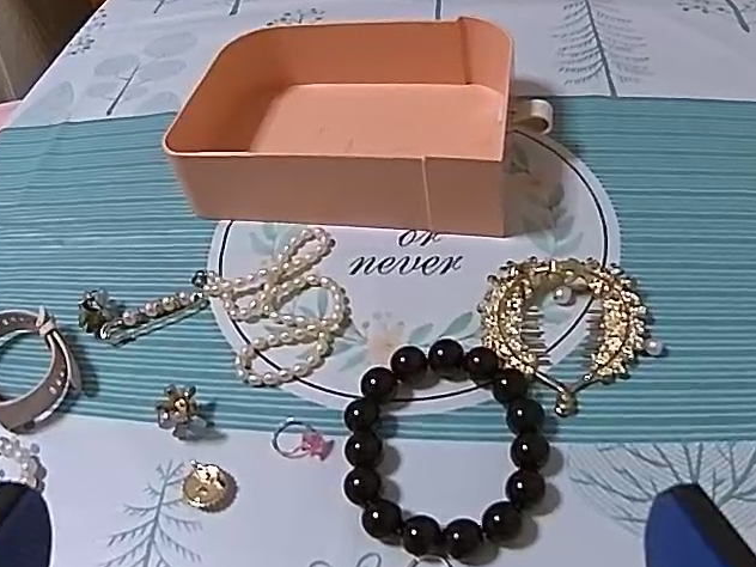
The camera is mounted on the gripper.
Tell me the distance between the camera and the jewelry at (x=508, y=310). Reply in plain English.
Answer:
The estimated depth of the jewelry at (x=508, y=310) from the camera is 313 mm.
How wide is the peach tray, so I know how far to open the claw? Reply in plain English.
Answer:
Width-wise, the peach tray comes in at 184 mm.
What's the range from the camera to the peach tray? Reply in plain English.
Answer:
In this image, the depth of the peach tray is roughly 433 mm.
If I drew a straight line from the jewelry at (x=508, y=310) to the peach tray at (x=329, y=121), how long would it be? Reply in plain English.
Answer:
As the crow flies, the jewelry at (x=508, y=310) to the peach tray at (x=329, y=121) is 181 mm.
